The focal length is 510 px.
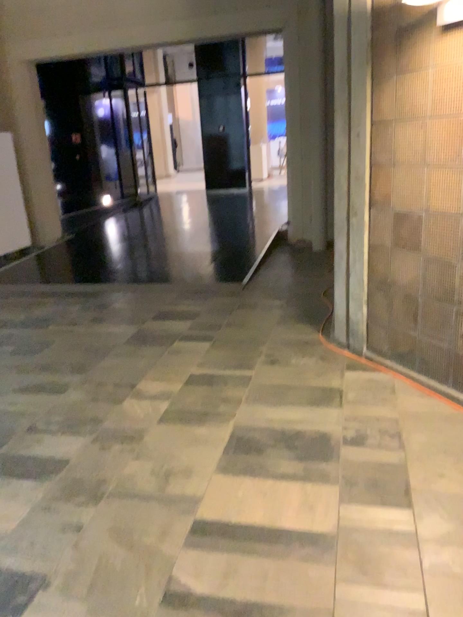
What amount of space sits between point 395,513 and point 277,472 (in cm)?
57

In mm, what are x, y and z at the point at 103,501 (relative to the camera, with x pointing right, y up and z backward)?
(-572, -902, -2322)

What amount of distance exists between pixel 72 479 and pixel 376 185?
8.02 ft

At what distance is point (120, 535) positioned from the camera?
214 cm

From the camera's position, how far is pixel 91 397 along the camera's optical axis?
10.8ft

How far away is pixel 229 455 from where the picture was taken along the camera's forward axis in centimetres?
260

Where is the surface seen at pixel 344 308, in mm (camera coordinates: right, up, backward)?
(829, -49, -3730)

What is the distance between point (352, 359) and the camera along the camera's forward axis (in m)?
3.56

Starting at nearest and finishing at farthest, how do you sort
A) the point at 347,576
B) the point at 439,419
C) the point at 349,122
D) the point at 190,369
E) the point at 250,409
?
the point at 347,576 < the point at 439,419 < the point at 250,409 < the point at 349,122 < the point at 190,369

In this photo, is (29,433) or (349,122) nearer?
(29,433)

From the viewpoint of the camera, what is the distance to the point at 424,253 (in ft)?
9.86

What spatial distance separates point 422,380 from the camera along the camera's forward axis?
3.10 m

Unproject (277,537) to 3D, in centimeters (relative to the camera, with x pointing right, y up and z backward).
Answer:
(19, -94, -206)

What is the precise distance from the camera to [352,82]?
3215 mm

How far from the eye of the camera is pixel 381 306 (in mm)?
3422

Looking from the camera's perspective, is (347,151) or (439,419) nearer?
(439,419)

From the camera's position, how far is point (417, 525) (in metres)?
2.06

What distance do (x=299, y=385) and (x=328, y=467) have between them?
34.8 inches

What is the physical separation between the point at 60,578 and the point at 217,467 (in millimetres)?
839

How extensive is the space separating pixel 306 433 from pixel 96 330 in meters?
2.34

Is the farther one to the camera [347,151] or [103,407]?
[347,151]

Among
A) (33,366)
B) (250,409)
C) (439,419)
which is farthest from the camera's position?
(33,366)

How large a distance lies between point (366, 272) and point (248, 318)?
5.07 feet
